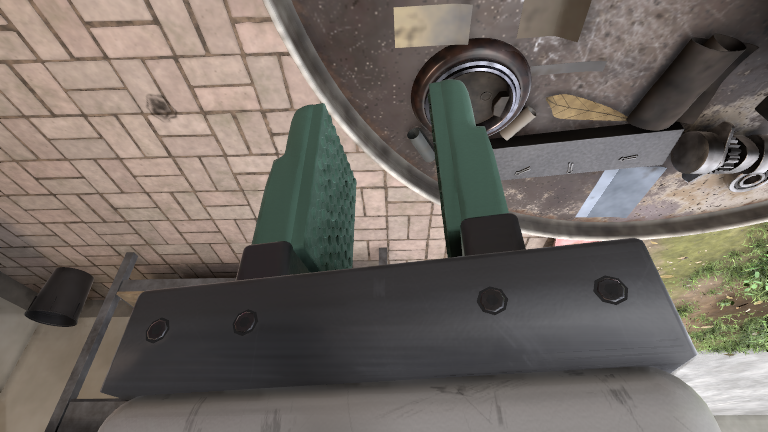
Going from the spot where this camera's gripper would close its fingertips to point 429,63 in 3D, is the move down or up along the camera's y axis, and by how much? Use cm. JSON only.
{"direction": "up", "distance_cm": 7.0}

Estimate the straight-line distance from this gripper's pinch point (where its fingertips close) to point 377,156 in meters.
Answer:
0.162

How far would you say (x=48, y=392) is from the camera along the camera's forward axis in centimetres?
222.0

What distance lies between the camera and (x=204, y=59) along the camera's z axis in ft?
3.853

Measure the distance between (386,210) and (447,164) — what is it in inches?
67.02

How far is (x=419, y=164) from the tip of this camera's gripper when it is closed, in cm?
19.1

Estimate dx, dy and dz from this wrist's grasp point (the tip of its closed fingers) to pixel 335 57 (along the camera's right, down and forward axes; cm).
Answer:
(-3.2, -7.3, 11.1)

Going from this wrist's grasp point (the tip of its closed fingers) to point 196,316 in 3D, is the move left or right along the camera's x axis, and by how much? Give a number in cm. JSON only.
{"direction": "left", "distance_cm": 3.6}

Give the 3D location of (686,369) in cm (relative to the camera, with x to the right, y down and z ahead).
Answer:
(314.5, 159.6, 400.2)

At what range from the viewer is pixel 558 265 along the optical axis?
6.3 cm

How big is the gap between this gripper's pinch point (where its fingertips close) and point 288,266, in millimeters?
63

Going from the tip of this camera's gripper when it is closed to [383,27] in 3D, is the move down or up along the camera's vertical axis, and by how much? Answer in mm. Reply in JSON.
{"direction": "up", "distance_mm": 85}

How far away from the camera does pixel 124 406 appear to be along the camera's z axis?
2.58 inches

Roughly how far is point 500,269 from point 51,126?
1.817 m

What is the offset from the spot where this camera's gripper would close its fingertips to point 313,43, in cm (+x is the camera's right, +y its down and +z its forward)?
(-4.4, -7.9, 10.4)

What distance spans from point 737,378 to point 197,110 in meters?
5.906

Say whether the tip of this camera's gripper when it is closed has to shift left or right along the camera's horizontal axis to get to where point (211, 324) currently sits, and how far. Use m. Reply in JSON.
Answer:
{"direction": "left", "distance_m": 0.033}

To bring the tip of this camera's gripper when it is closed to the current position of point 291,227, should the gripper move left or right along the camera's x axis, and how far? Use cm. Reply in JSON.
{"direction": "left", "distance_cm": 2.3}

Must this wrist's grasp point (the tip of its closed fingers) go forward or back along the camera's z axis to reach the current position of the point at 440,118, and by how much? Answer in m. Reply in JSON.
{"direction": "back", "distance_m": 0.028}

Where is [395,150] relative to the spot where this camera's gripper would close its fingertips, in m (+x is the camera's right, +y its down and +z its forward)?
(0.008, -0.026, 0.175)
